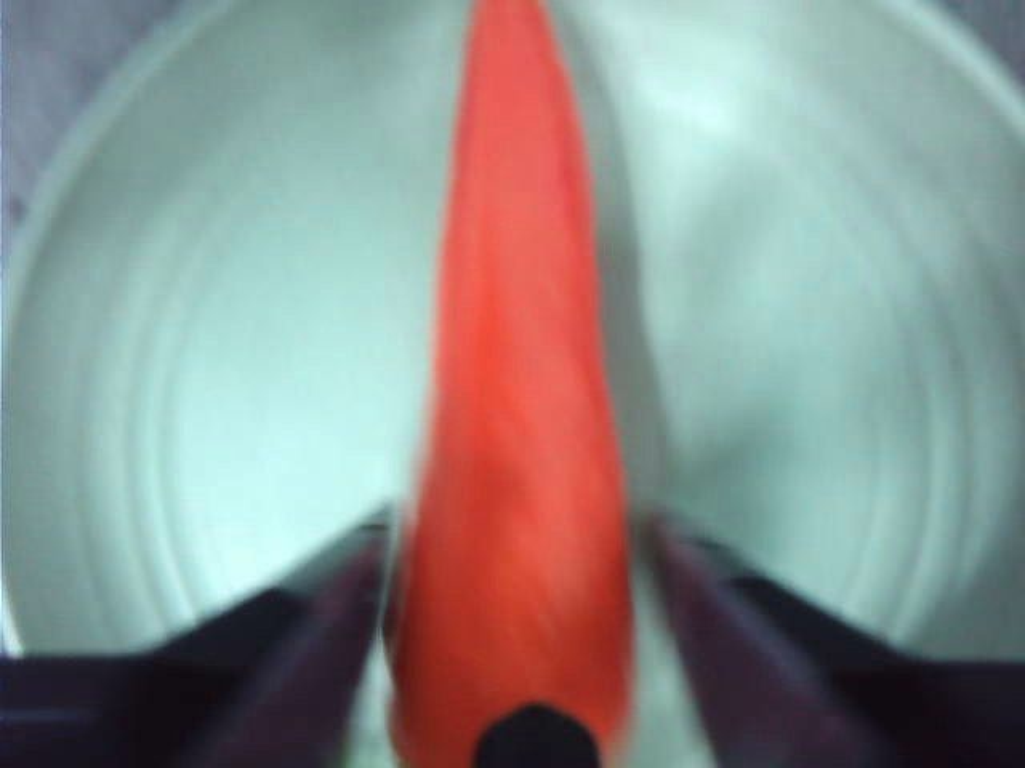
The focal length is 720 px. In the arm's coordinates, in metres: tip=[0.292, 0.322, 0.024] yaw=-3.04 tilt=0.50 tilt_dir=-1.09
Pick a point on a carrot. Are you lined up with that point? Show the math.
Carrot: pixel (513, 399)
Going straight down, the gripper lands at: (524, 521)
Gap right in the image ~ 0.003 m
Gap up in the image ~ 0.021 m
Image right, in the arm's axes = (cos(yaw), sin(yaw)) = (cos(-3.04), sin(-3.04)) = (-0.995, -0.101)
Image up, in the arm's axes = (-sin(yaw), cos(yaw)) = (0.101, -0.995)
Move = gap right * image right + gap up * image up = 0.003 * (-0.995, -0.101) + 0.021 * (0.101, -0.995) = (-0.001, -0.021) m
Target = tip + move = (0.292, 0.322) + (-0.001, -0.021) = (0.291, 0.301) m
Distance to move = sqrt((-0.001)**2 + (-0.021)**2) = 0.021 m
Lined up (within 0.02 m)? 0.021 >= 0.02, so no
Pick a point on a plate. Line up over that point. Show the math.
Plate: pixel (192, 320)
Going straight down, the gripper lands at: (524, 521)
Gap right in the image ~ -0.078 m
Gap up in the image ~ 0.041 m
Image right, in the arm's axes = (cos(yaw), sin(yaw)) = (cos(-3.04), sin(-3.04)) = (-0.995, -0.101)
Image up, in the arm's axes = (-sin(yaw), cos(yaw)) = (0.101, -0.995)
Move = gap right * image right + gap up * image up = -0.078 * (-0.995, -0.101) + 0.041 * (0.101, -0.995) = (0.082, -0.033) m
Target = tip + move = (0.292, 0.322) + (0.082, -0.033) = (0.374, 0.289) m
Distance to move = sqrt(0.082**2 + (-0.033)**2) = 0.088 m
Already lined up (within 0.02 m)? 0.088 >= 0.02, so no
